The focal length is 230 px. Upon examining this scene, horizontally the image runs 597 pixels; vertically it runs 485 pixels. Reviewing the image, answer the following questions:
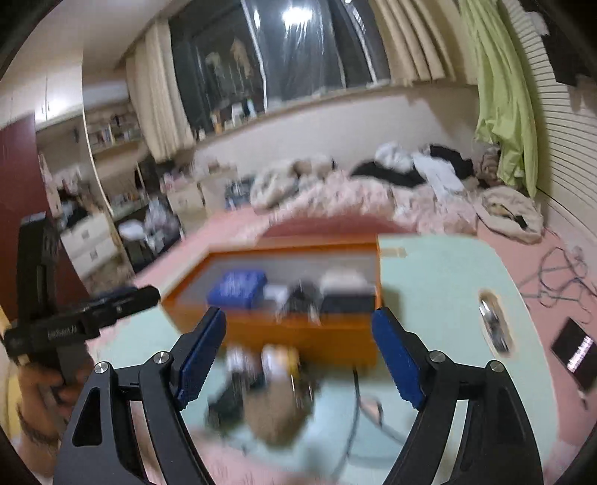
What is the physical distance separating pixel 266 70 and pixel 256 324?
1724mm

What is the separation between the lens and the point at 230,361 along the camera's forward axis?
19.1cm

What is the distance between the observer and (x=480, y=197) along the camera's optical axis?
693 mm

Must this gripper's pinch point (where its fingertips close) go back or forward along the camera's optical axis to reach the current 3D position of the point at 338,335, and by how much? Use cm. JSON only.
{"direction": "forward", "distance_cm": 3.9}

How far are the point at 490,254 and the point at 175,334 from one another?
483mm

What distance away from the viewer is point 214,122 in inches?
62.46

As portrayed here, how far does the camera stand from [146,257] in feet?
4.73

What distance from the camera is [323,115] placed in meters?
1.24

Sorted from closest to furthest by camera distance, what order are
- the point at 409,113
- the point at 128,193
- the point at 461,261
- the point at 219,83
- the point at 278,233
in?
1. the point at 461,261
2. the point at 278,233
3. the point at 409,113
4. the point at 219,83
5. the point at 128,193

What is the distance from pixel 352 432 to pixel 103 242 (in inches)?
83.60

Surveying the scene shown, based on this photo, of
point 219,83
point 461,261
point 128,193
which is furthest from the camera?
point 128,193

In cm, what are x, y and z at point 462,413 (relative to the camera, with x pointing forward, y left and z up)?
(11.2, -13.1, -13.0)

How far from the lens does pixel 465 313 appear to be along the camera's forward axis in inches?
7.84

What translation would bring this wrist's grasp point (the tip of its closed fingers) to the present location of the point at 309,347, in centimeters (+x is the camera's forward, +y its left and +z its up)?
(5.8, -0.9, -4.7)

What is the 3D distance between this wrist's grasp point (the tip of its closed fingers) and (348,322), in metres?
0.05

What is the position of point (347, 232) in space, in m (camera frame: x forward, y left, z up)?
(0.433, -0.095, 0.034)

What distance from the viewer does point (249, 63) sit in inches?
52.95

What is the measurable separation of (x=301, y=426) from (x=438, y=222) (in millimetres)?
581

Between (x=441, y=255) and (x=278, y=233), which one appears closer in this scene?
(x=441, y=255)

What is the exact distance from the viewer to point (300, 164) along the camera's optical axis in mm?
1263

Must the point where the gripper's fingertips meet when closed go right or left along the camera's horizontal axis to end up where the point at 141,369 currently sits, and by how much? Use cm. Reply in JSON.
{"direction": "left", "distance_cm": 5.6}

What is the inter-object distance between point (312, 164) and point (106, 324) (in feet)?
4.19

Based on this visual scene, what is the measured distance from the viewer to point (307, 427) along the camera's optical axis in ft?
0.48

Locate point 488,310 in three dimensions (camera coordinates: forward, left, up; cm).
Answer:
(18.8, -21.7, -6.9)

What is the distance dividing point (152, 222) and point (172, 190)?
294 millimetres

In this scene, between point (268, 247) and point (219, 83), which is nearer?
point (268, 247)
